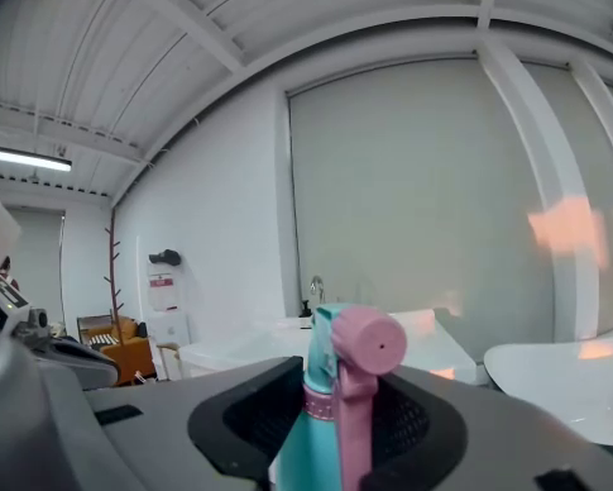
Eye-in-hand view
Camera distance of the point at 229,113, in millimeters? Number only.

1569

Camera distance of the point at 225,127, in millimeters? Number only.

1551

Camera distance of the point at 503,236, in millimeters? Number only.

708

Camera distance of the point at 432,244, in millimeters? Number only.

883

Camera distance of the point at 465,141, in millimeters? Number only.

845

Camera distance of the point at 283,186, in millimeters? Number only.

1259

